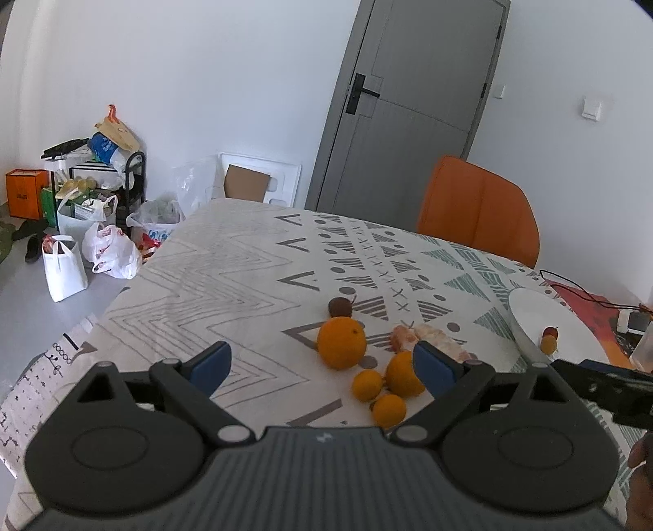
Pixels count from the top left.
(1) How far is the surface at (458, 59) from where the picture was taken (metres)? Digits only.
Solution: 1.318
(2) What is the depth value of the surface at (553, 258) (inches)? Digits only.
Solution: 38.3
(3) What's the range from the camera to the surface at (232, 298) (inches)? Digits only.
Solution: 11.1
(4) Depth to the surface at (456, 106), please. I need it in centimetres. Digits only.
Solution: 147.7
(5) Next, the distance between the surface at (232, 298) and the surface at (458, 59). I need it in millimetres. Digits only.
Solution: 1854
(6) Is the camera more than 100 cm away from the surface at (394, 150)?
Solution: yes
